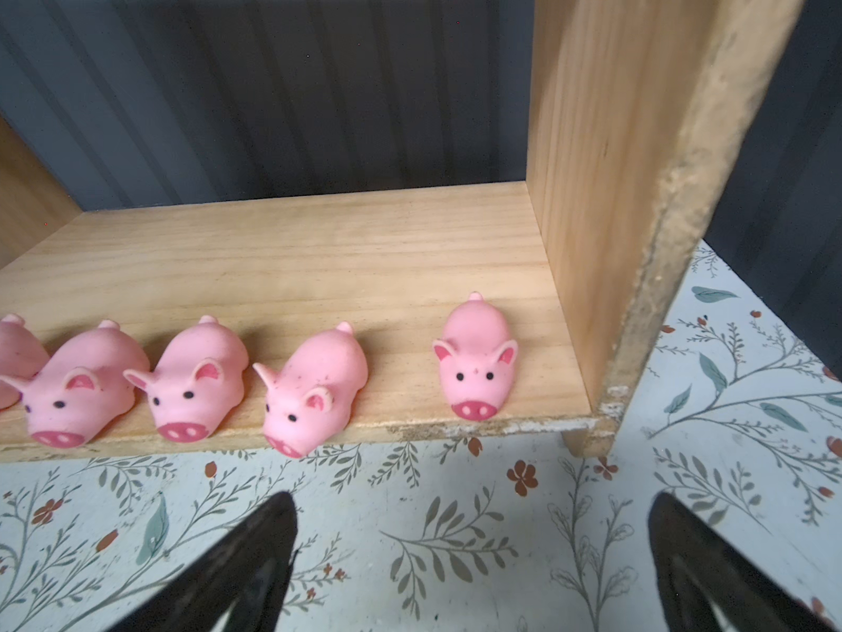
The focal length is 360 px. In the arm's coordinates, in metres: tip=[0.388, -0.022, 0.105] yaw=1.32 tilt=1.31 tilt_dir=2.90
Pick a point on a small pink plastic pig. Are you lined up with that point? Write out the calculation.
Small pink plastic pig: pixel (194, 388)
Going straight down, the gripper lands at: (478, 601)
Gap right in the picture: about -0.107 m
Gap up in the picture: about 0.049 m
Picture right, in the arm's axes = (cos(yaw), sin(yaw)) = (cos(1.32), sin(1.32)) = (0.248, 0.969)
Picture up, in the arm's axes = (-sin(yaw), cos(yaw)) = (-0.969, 0.248)
Move = gap right * picture right + gap up * picture up = -0.107 * (0.248, 0.969) + 0.049 * (-0.969, 0.248) = (-0.074, -0.092) m
Target = tip + move = (0.388, -0.022) + (-0.074, -0.092) = (0.314, -0.114) m
Distance to move = sqrt((-0.074)^2 + (-0.092)^2) = 0.118 m
Lined up (within 0.02 m)? 0.118 >= 0.02, so no
